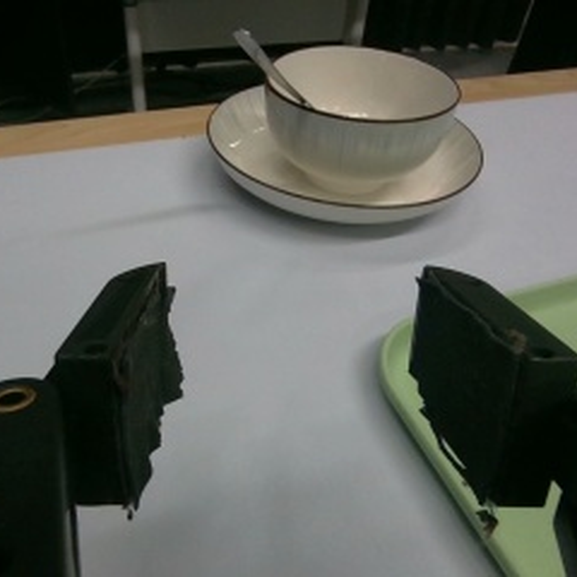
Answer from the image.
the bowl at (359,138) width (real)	0.103m
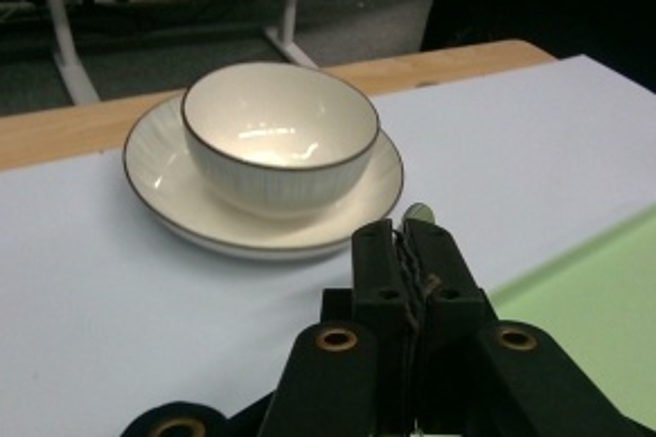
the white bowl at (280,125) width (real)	0.108m
